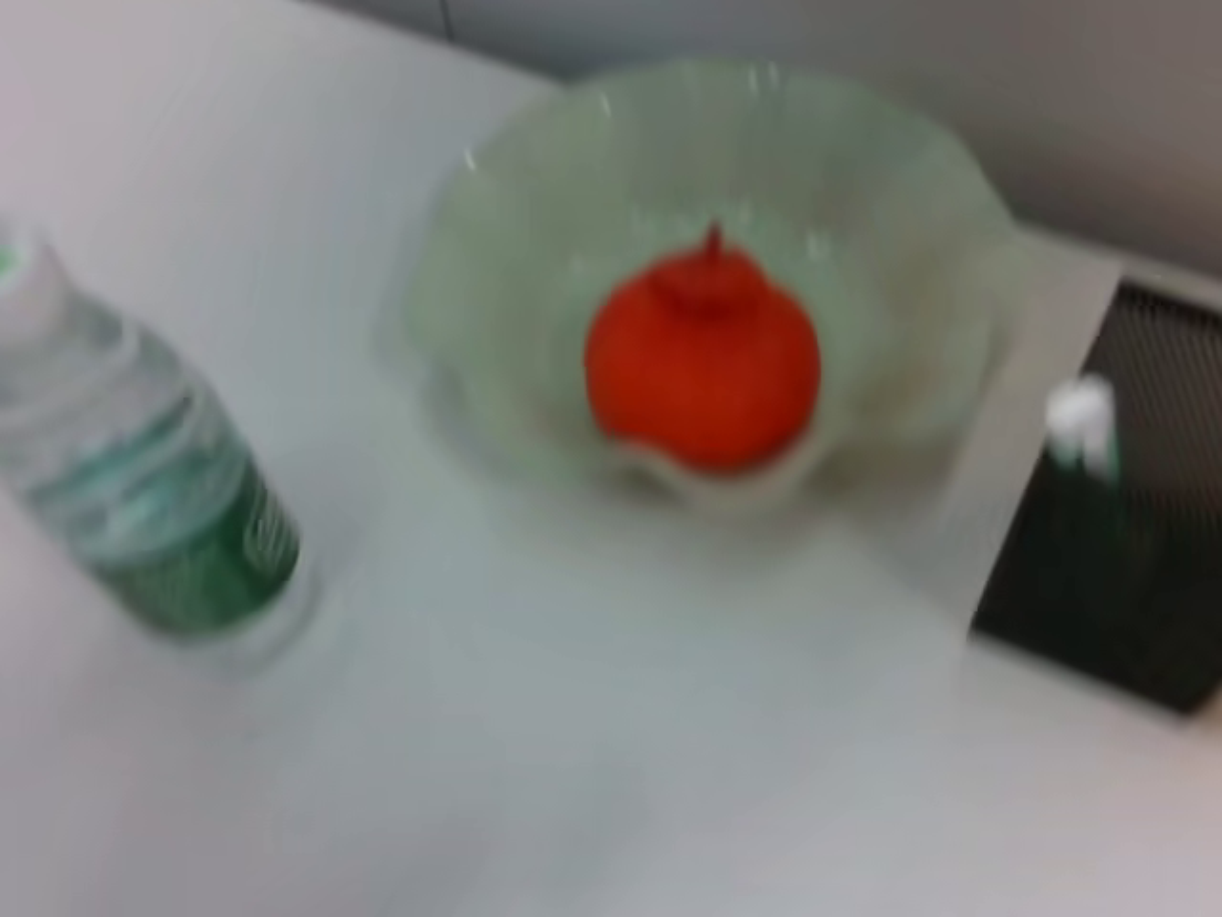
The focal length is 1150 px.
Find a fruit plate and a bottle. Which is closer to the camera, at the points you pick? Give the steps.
Fruit plate: at (919, 211), depth: about 44.0 cm
Bottle: at (159, 491), depth: about 31.1 cm
Depths: 31.1 < 44.0
Closer: bottle
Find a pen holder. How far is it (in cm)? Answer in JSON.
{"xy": [1131, 574], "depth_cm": 31.0}
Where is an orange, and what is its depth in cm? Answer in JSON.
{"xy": [705, 363], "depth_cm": 38.4}
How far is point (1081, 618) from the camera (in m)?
0.337
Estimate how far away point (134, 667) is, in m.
0.395
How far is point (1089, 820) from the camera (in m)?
0.344
